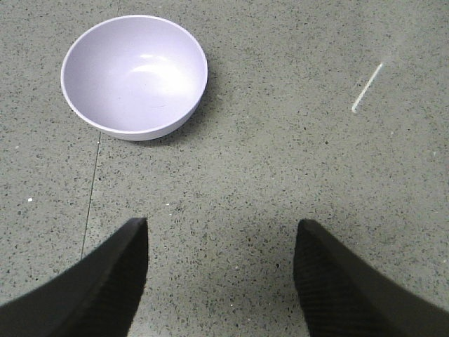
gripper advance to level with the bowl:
28 cm
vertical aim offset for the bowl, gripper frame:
2 cm up
